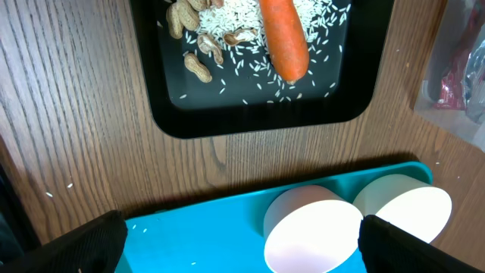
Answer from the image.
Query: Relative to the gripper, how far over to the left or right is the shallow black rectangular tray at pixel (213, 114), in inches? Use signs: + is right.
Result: -1.1
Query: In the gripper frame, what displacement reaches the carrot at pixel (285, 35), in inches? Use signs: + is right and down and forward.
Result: (1.3, -2.4, 5.2)
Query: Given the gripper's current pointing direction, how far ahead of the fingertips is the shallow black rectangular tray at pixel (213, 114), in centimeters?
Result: 14.4
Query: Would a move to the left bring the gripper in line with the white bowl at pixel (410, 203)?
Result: No
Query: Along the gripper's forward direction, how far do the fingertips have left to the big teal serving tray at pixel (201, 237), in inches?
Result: 5.7
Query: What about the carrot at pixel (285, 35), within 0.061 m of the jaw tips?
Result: No
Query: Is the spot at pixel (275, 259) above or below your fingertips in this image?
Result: Below
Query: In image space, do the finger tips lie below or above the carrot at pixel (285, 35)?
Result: Below
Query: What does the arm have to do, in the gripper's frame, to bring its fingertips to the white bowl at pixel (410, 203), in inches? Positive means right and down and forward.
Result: (7.6, 4.7, 5.8)
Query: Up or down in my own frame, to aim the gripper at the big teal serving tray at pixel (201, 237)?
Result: down
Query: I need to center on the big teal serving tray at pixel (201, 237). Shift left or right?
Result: left
